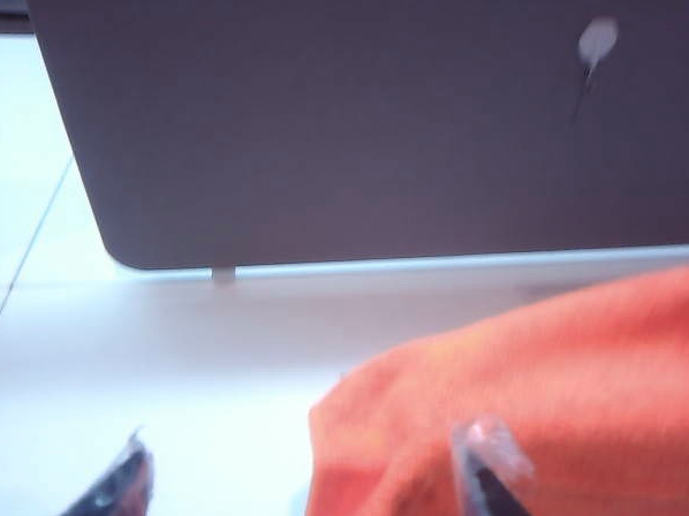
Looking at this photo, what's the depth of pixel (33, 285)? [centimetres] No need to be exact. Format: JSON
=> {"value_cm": 52}
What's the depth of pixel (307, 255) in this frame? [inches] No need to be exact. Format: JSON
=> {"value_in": 21}
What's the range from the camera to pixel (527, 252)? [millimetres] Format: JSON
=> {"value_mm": 562}
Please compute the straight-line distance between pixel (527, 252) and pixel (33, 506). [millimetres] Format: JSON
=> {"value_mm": 490}
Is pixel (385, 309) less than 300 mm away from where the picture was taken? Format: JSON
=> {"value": false}
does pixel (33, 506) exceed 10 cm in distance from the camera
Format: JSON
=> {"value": true}
